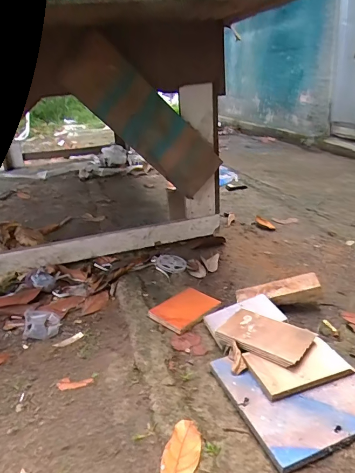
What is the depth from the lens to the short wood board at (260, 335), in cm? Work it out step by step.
Edge pixels: (225, 321), (305, 353)
Physical size across the line of sight ≈ 18.6 cm
Apparent size = √((305 - 225)² + (353 - 321)²) = 86 px
Focal length ≈ 370 px
Distance from the camera = focal length × physical size / apparent size = 370 × 18.6 / 86 = 80.0 cm
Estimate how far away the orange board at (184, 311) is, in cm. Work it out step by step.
Edge pixels: (147, 315), (221, 303)
Physical size across the line of sight ≈ 19.5 cm
Apparent size = √((221 - 147)² + (315 - 303)²) = 75 px
Distance from the camera = focal length × physical size / apparent size = 370 × 19.5 / 75 = 96.2 cm
